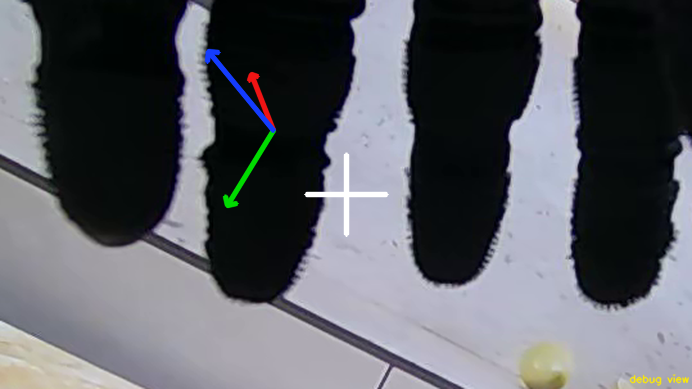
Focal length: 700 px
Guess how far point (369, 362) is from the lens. 532 mm.
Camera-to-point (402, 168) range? 548 mm.
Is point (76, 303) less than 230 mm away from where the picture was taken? Nope.
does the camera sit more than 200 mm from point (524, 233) Yep.
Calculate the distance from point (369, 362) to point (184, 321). 140 mm.
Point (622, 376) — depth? 523 mm.
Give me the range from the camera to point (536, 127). 549 mm.
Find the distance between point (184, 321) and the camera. 543 mm.
